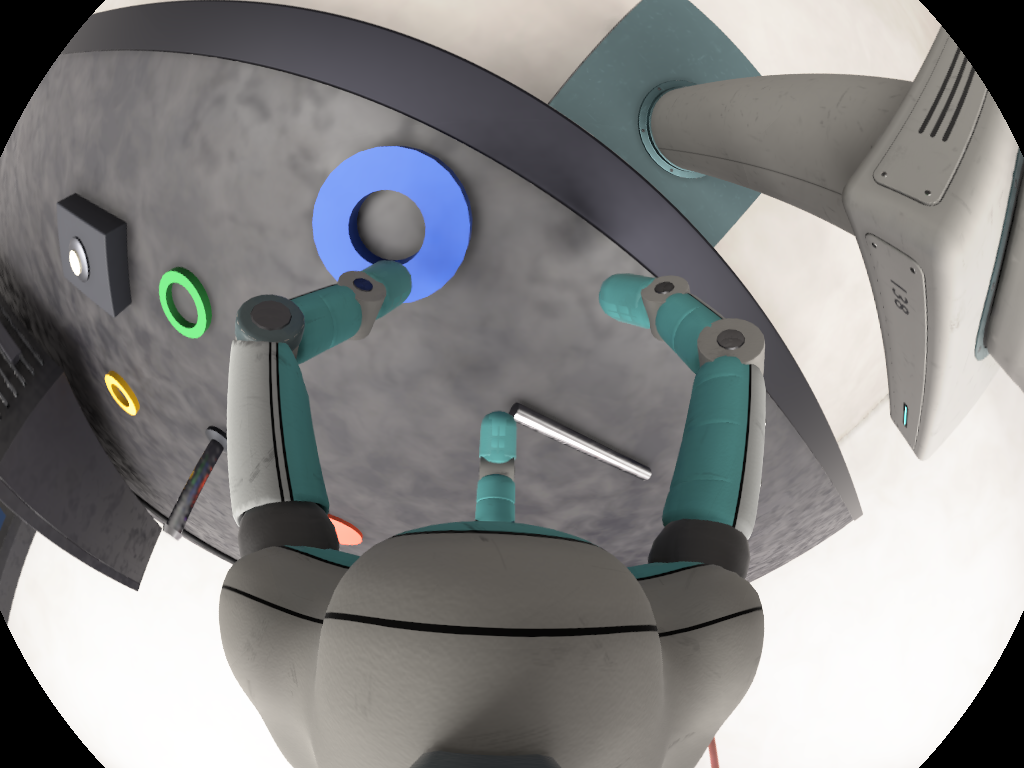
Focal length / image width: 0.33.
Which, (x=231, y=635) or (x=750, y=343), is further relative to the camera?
(x=750, y=343)

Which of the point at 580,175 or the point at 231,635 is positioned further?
the point at 580,175

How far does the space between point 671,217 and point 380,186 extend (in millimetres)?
155

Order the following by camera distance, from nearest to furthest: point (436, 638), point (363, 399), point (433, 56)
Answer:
1. point (436, 638)
2. point (433, 56)
3. point (363, 399)

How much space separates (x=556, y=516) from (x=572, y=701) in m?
0.381

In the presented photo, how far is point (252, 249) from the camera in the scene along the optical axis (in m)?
0.164

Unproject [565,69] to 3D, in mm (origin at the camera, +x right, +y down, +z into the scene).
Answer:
(136, -799, 585)

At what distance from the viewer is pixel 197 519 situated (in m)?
0.518

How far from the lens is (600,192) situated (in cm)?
15.0

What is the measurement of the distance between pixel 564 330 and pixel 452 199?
0.348ft

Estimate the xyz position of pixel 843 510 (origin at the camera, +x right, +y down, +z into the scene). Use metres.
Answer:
(0.857, 0.327, 0.525)

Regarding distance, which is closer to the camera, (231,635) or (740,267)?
(231,635)

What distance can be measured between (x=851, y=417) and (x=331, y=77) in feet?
9.263

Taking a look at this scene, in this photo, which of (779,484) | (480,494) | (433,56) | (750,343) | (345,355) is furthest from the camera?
(779,484)

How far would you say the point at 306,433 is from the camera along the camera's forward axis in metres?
0.068

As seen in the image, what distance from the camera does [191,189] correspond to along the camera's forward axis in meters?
0.126

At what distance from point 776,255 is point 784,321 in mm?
319

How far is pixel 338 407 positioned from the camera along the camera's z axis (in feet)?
0.841

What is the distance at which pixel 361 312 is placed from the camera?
110 mm

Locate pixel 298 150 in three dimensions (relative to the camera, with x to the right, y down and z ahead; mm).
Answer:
(-119, -130, 129)

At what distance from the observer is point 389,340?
21.5cm

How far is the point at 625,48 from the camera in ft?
1.189

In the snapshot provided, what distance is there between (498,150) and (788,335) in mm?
1531
